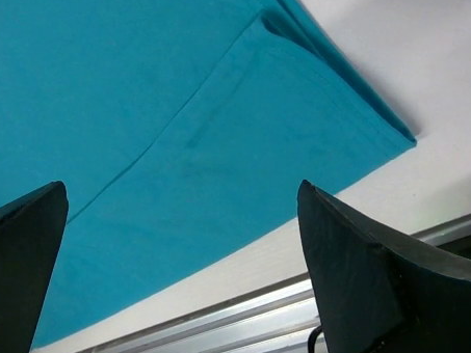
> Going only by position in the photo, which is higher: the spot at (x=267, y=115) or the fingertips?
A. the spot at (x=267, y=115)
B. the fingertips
A
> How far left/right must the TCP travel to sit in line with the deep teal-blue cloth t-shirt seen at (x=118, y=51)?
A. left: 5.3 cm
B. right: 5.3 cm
A
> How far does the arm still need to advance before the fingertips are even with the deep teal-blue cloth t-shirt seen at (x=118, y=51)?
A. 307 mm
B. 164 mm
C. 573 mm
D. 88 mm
B
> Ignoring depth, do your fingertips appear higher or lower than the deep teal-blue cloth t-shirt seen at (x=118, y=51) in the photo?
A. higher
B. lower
B
